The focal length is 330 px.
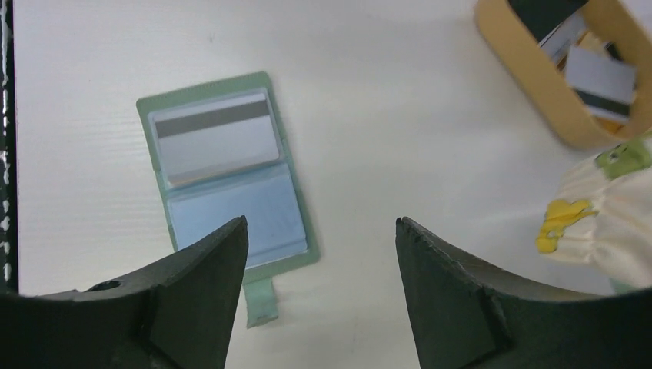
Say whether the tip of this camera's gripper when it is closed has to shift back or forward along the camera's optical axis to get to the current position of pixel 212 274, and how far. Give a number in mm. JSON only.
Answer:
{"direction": "back", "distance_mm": 49}

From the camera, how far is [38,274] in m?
0.235

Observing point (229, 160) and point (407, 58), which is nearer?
point (229, 160)

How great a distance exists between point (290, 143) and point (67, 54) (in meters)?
0.184

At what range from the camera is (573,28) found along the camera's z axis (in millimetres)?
302

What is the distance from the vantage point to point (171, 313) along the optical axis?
0.242 ft

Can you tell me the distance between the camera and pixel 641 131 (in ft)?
0.963

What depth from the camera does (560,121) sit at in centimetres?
29.8

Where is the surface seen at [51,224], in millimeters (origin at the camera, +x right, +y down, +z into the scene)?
(-199, 28, 239)

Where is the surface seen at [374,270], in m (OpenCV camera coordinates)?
(0.041, 0.069, 0.273)

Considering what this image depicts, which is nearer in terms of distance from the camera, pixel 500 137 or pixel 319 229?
pixel 319 229

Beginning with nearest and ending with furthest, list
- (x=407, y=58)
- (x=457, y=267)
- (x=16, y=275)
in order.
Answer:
1. (x=457, y=267)
2. (x=16, y=275)
3. (x=407, y=58)

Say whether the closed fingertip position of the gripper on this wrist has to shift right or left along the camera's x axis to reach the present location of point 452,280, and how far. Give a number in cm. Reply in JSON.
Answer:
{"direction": "right", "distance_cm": 3.4}

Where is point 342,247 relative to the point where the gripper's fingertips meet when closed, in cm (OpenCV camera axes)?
(1.6, 3.3, 12.1)

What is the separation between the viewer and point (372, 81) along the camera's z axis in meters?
0.290

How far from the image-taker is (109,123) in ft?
0.831

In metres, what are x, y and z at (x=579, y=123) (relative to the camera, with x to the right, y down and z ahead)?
(0.222, -0.054, 0.287)

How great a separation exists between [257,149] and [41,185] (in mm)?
159

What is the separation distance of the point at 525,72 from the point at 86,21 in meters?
0.370

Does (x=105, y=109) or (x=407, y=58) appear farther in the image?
(x=407, y=58)

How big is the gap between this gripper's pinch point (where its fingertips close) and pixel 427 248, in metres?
0.058

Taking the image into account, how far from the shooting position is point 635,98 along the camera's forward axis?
30.8cm

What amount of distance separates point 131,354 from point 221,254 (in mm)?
49

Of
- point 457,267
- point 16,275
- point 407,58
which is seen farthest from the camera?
point 407,58

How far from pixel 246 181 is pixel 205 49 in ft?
0.372

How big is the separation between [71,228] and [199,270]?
8.41 inches

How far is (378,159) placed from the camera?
28.4cm
